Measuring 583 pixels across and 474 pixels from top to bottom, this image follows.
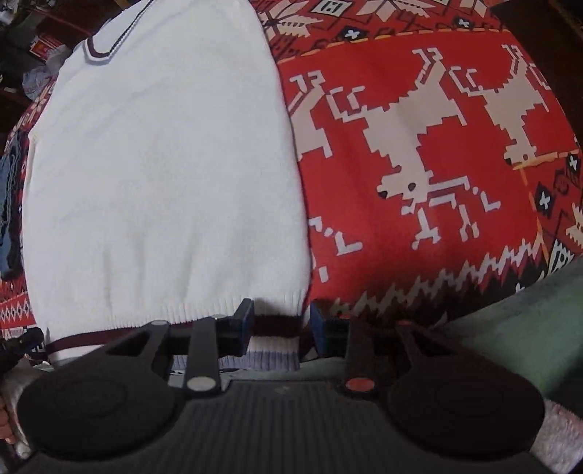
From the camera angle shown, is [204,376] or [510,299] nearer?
[204,376]

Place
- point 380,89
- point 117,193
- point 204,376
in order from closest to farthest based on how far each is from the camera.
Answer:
point 204,376, point 380,89, point 117,193

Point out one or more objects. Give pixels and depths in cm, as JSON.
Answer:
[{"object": "ribbed hem", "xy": [219, 306], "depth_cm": 17.0}, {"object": "red patterned blanket", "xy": [419, 109], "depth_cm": 16.7}, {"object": "white knit sweater", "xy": [164, 164], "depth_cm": 20.6}]

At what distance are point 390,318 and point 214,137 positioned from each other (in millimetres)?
184

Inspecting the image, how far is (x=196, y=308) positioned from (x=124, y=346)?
0.364 feet

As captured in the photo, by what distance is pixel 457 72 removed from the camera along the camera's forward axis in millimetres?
159

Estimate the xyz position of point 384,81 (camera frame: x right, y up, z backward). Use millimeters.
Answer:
(81, 124, -175)

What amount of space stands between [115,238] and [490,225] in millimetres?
307

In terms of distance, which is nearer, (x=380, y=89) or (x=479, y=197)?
(x=479, y=197)

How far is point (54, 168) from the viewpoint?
0.26 m

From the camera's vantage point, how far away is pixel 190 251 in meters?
0.20

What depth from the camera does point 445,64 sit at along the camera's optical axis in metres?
0.16

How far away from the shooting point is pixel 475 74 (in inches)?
6.07

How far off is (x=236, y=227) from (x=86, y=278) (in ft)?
0.59

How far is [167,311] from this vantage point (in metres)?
0.19

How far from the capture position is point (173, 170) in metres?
0.20

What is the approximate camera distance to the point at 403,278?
16.2cm

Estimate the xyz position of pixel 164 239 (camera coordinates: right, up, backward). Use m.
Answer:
(-0.093, 0.001, -0.203)
